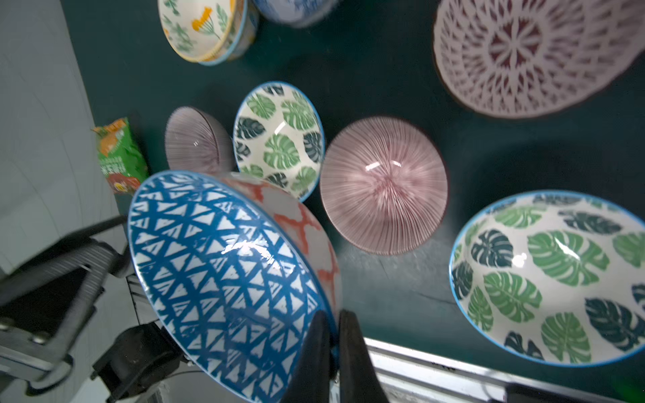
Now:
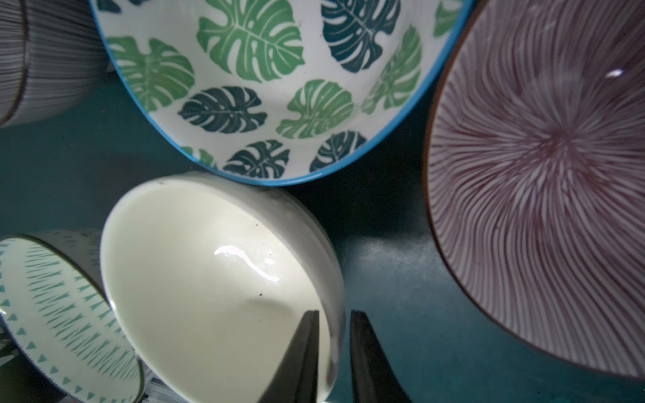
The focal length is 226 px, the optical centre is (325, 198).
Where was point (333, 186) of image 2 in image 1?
[314, 207]
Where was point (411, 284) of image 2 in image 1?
[355, 251]
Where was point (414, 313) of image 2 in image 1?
[359, 266]
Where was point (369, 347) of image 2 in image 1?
on the gripper
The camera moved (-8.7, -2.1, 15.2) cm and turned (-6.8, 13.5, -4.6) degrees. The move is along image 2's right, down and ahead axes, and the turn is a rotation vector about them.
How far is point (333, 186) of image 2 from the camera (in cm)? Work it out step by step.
Same point in image 1: (314, 207)
Lens distortion: small
Corrected for the turn = (314, 207) rotated by (6.8, -13.5, 4.6) degrees = (259, 177)
Shift in x = 259 - 333 = -74 px
Pixels from centre = 259 - 325 = -66 px
Depth = (focal length * move right - pixels from centre * move ahead) / shift = (226 * (-8.7) - (-66) * 15.2) / (-74) = (-1966.2 - (-1003.2)) / (-74) = -963 / (-74) = 13.0 cm
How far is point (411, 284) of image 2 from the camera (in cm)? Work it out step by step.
Same point in image 1: (355, 251)
Lens distortion: small
Corrected for the turn = (355, 251) rotated by (6.8, -13.5, 4.6) degrees = (298, 223)
Shift in x = 298 - 411 = -113 px
Pixels from centre = 298 - 325 = -27 px
Depth = (focal length * move right - pixels from centre * move ahead) / shift = (226 * (-8.7) - (-27) * 15.2) / (-113) = (-1966.2 - (-410.4)) / (-113) = -1555.8 / (-113) = 13.8 cm
